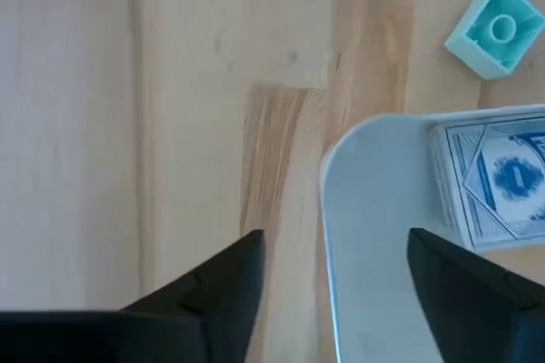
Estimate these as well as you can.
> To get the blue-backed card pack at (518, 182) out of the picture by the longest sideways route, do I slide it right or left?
left
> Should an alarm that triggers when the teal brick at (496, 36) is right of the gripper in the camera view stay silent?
no
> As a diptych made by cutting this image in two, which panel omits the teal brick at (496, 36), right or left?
left
